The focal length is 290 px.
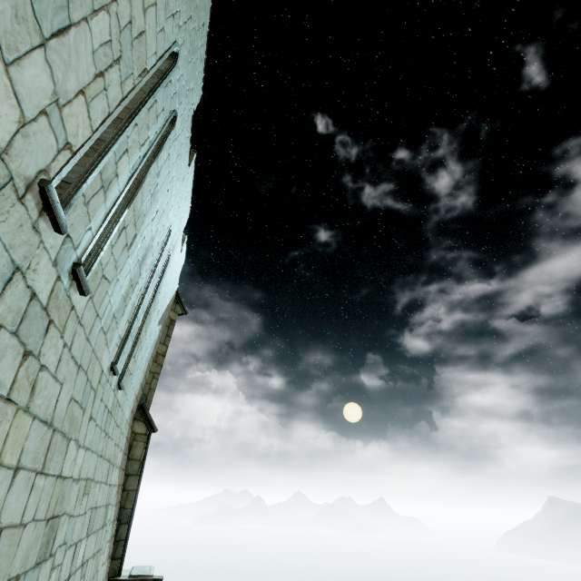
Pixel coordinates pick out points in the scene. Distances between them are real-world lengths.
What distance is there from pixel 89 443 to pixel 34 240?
3425 mm

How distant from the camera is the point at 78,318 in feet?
10.3

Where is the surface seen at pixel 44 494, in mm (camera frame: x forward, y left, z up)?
(2732, 2310, -1917)

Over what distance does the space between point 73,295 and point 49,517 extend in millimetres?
2235

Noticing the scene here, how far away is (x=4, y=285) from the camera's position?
1.78 metres

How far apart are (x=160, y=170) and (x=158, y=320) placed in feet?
17.2

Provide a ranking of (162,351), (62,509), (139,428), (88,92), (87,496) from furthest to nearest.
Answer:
(162,351), (139,428), (87,496), (62,509), (88,92)

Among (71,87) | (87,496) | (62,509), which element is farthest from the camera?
(87,496)

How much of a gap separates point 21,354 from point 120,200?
84.7 inches

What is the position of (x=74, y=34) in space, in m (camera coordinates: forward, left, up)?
(2.03, 1.50, 1.78)

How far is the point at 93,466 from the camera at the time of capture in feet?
14.6

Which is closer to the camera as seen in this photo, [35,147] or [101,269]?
[35,147]

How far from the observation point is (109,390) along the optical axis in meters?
5.04

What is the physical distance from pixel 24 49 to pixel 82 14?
2.31 feet

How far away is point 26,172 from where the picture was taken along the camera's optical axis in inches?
74.2

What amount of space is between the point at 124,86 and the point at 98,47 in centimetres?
62

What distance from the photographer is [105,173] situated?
3012 millimetres

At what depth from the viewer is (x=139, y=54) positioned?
308 cm

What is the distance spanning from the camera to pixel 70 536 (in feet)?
12.1

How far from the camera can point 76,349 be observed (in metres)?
3.17

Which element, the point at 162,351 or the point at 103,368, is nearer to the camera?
the point at 103,368

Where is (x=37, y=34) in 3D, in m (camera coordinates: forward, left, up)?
(1.72, 1.49, 1.51)
